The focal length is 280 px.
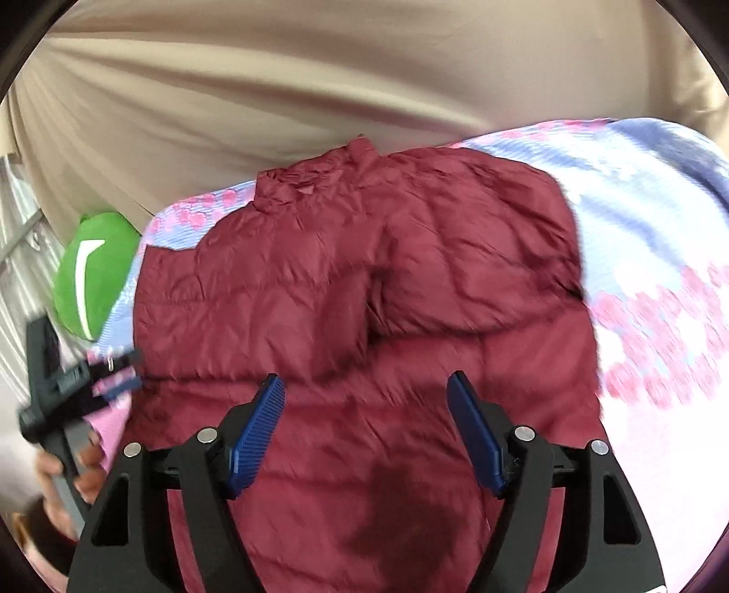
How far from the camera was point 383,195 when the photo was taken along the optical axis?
0.780 ft

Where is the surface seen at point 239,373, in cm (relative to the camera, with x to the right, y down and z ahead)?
(-10.8, 5.7, 21.8)

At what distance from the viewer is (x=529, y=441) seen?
6.3 cm

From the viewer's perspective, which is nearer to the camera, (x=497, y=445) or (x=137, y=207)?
(x=497, y=445)

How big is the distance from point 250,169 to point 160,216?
24.4 cm

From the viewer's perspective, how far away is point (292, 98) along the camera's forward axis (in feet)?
0.980

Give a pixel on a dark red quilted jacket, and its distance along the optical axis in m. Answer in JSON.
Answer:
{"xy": [365, 292], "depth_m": 0.205}

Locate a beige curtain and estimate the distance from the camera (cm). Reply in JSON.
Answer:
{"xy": [319, 82], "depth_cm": 27.8}

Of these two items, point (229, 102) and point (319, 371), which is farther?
point (229, 102)

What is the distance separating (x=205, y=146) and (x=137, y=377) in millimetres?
374

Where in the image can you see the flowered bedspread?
[647,256]

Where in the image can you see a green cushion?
[91, 269]

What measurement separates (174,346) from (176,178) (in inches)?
14.03

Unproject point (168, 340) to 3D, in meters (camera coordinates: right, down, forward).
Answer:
(-0.253, 0.043, 0.293)

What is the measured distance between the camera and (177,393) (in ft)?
0.759

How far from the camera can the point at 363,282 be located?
8.21 inches

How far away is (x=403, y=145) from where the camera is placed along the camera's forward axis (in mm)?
369

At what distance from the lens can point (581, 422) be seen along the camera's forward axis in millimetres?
119

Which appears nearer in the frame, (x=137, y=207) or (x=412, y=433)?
(x=412, y=433)

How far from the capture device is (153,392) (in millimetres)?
253

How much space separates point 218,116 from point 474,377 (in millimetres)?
466
